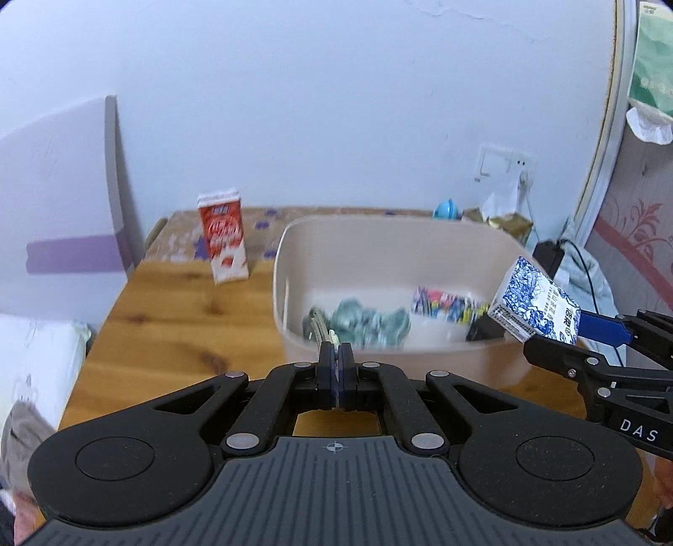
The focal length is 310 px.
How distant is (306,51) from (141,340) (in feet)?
1.771

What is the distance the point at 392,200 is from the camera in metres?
0.661

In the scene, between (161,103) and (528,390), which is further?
(161,103)

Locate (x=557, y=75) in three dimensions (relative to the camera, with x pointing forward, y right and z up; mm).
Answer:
(475, 512, 463)

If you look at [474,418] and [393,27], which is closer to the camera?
[474,418]

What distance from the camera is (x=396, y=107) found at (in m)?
0.537

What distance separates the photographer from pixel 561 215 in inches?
27.81

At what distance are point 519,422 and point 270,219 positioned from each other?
584 mm

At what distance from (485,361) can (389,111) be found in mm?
495

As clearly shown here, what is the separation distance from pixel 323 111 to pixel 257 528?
610mm

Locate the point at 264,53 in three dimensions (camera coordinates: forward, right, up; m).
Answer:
(0.453, -0.130, 0.403)

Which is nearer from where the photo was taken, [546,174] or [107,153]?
[107,153]

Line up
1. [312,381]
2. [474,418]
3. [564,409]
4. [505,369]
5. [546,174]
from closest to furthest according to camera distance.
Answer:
[474,418] < [312,381] < [505,369] < [564,409] < [546,174]

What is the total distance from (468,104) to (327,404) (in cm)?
64.8

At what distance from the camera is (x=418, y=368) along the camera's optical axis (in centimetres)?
23.3

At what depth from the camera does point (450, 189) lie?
0.651m

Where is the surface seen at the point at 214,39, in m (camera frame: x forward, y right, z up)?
(0.421, -0.223, 0.432)

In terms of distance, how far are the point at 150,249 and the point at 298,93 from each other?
39.6 cm

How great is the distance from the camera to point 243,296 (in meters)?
0.424

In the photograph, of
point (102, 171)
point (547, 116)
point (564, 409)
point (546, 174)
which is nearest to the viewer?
point (564, 409)

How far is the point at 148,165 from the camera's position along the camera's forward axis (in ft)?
1.817

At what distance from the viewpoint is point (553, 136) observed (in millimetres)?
571

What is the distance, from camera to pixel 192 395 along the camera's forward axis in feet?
0.261
